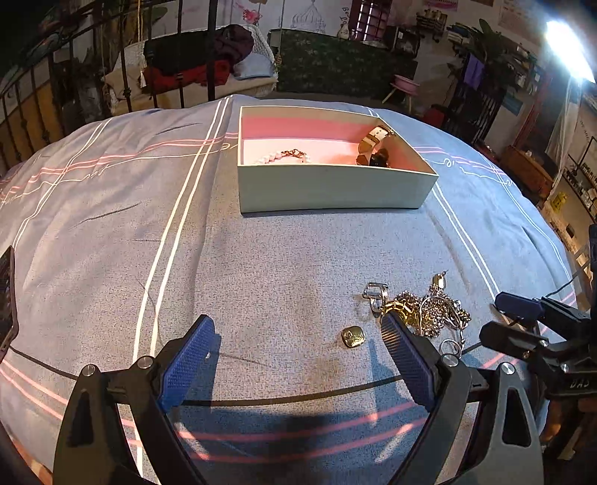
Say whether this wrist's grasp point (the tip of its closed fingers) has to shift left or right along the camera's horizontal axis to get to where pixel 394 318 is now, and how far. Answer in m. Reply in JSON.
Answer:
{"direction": "right", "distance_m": 0.047}

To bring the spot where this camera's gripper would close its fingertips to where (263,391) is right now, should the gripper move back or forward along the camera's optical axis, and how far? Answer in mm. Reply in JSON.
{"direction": "back", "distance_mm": 23}

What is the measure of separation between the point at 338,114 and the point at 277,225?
0.199 m

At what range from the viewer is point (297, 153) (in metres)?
0.265

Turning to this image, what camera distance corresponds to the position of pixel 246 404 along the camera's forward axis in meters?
0.102

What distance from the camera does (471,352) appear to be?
0.131m

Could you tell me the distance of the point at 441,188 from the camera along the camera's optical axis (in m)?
0.274

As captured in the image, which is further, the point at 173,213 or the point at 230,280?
the point at 173,213

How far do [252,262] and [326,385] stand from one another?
0.099m

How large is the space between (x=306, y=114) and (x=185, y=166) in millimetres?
172

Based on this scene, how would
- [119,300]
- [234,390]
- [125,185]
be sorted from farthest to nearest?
[125,185] → [119,300] → [234,390]

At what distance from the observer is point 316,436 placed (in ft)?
0.306

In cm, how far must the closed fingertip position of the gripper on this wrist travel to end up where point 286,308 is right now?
1.8

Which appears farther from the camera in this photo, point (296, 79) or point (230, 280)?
point (296, 79)

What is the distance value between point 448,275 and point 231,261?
0.190 m

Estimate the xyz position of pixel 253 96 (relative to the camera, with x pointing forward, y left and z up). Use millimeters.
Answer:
(1216, 287, 1002)

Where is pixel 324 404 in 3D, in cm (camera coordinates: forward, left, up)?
(10.6, -1.4, -8.5)

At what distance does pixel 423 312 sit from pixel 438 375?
0.306 ft

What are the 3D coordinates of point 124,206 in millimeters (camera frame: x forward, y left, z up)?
(196, 192, 49)

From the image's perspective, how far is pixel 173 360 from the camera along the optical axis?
69mm

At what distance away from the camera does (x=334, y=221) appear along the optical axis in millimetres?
202

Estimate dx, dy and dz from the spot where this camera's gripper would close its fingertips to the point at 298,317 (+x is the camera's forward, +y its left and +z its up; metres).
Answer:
(0.012, 0.000, -0.008)

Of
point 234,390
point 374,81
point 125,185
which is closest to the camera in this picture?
point 234,390

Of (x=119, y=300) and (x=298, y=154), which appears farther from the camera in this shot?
(x=298, y=154)

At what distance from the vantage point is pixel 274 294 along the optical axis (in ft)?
0.496

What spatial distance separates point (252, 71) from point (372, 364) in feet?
5.214

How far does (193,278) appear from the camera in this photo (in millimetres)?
156
